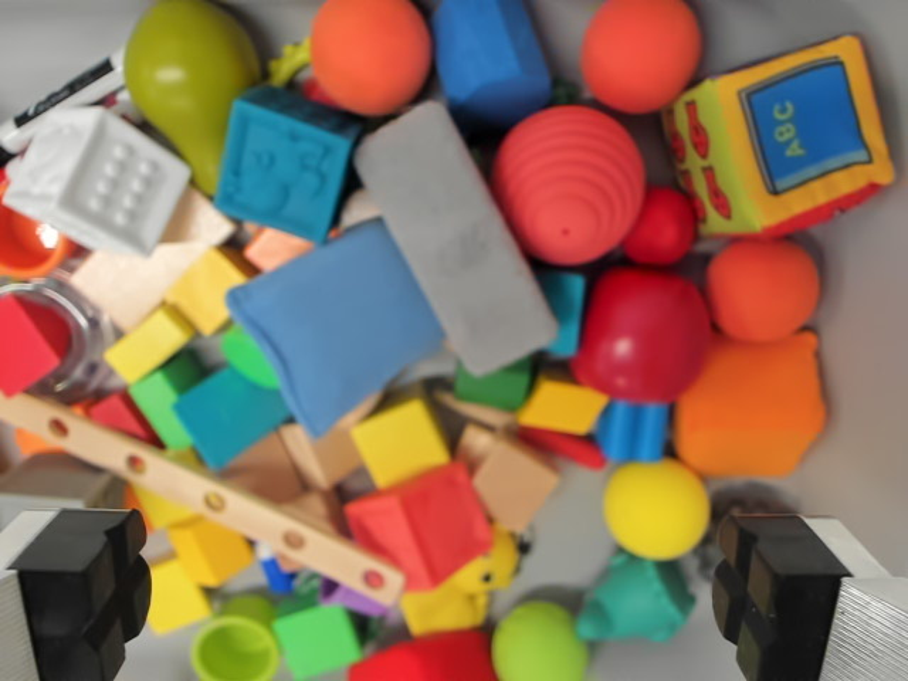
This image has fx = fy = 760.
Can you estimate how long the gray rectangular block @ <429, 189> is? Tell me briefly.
Estimated 121 millimeters.
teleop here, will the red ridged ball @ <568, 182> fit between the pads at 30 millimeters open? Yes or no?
no
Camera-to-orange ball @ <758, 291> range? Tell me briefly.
Around 379 millimeters.
